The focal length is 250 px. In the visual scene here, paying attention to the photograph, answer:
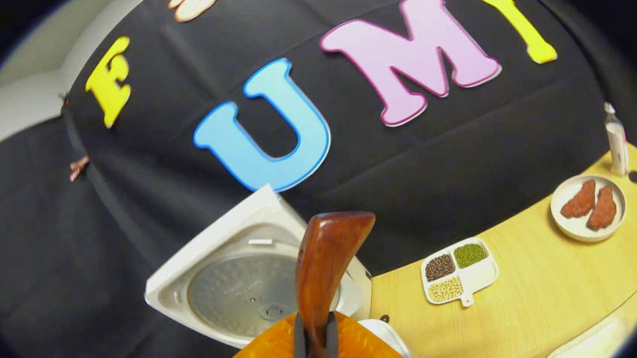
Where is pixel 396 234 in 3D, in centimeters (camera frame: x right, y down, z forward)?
(21.0, 16.3, 59.8)

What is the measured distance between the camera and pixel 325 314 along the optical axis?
10.2cm

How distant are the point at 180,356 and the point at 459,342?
102.7cm

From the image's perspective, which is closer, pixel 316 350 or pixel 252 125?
pixel 316 350

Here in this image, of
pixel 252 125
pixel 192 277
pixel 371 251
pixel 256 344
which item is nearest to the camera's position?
pixel 256 344

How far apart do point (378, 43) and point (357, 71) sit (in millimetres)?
97

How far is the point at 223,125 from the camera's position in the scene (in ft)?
1.858

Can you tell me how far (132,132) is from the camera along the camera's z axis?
0.556 meters

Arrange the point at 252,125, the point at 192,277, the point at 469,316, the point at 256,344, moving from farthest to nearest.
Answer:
the point at 252,125 → the point at 469,316 → the point at 192,277 → the point at 256,344

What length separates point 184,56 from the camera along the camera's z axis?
0.522 meters

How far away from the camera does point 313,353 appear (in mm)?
89

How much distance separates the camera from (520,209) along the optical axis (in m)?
0.502

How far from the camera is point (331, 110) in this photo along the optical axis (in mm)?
528

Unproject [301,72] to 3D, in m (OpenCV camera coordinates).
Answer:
(-0.038, -0.282, 0.507)

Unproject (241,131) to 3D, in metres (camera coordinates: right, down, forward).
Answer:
(-0.189, -0.136, 0.568)

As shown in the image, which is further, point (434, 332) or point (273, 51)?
point (273, 51)

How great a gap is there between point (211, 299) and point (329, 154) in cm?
43.4

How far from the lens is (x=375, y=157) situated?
54.7 centimetres

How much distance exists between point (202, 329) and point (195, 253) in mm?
144

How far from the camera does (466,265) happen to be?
0.405 meters

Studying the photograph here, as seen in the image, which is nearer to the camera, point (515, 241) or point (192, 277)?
point (192, 277)

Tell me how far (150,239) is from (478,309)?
0.865 m

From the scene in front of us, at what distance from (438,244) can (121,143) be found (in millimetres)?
1009
